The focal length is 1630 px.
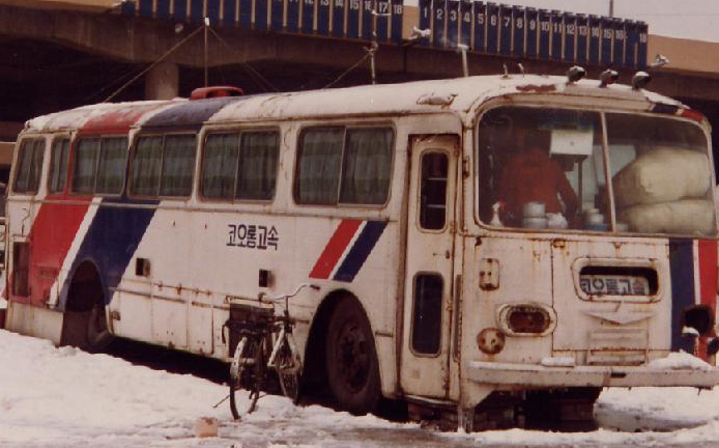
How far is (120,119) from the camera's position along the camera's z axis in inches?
737

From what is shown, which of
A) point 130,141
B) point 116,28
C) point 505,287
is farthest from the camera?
point 116,28

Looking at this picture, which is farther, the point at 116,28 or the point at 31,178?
the point at 116,28

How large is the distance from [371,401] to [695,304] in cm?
274

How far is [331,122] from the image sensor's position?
1421cm

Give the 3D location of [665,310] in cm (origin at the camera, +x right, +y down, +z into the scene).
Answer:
(243, 69, 1291)

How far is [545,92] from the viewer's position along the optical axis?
12.7m

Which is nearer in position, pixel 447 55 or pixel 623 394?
pixel 623 394

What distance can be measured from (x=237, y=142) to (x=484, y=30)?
3375 centimetres

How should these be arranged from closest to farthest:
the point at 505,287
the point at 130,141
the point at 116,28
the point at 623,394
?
1. the point at 505,287
2. the point at 623,394
3. the point at 130,141
4. the point at 116,28

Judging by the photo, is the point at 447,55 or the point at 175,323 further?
the point at 447,55

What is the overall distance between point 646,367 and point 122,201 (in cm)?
754

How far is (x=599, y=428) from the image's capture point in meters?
13.2

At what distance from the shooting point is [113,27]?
141ft

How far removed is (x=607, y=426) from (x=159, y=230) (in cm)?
589

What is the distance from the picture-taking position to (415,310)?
12.7 meters

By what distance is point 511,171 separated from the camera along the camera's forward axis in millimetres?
12538

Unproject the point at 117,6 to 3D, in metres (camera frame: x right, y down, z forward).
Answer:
(-6.07, -5.45, 41.01)

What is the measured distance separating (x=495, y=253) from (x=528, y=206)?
491mm

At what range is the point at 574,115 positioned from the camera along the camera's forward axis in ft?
42.2

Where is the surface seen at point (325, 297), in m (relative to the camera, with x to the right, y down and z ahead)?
(-0.29, 0.63, 13.99)

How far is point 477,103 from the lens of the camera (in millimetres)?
12449

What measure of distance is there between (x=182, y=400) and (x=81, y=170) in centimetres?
599
